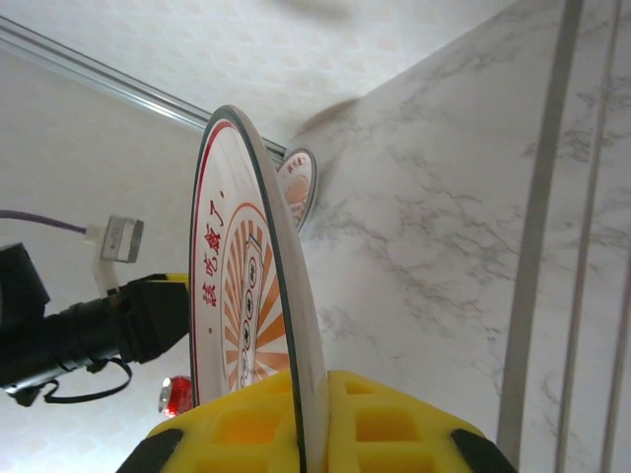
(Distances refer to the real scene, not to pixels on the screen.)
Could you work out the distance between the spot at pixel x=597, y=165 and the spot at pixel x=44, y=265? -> roughly 778 millimetres
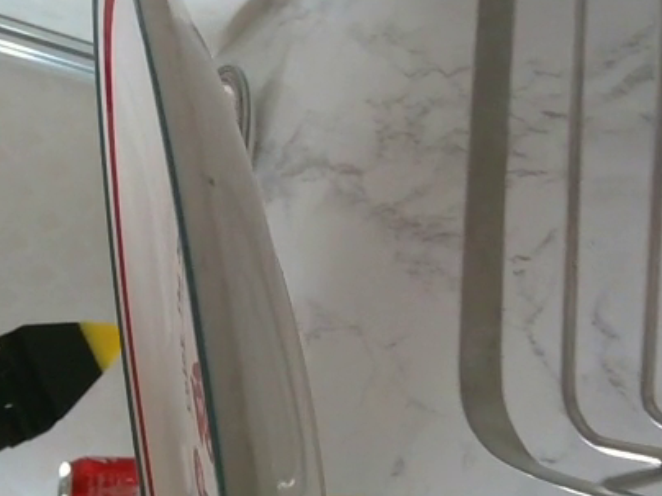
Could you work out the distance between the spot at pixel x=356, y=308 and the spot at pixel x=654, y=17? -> roughly 236 millimetres
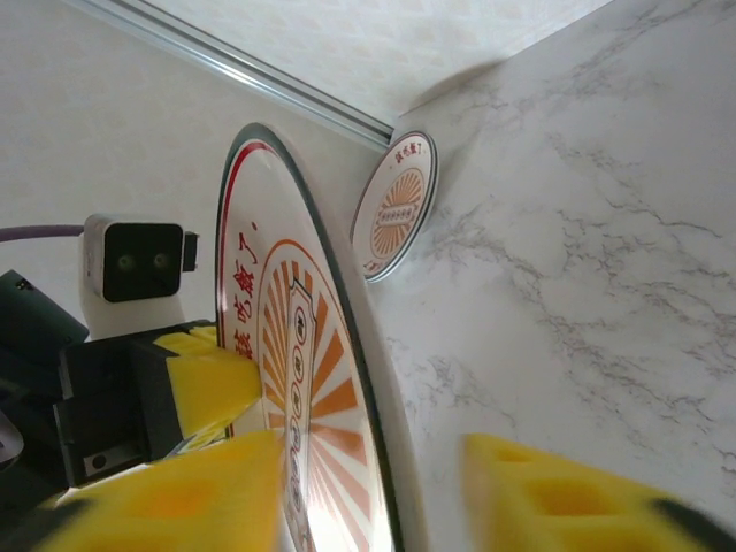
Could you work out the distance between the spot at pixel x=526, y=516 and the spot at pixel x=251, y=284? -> roughly 133 millimetres
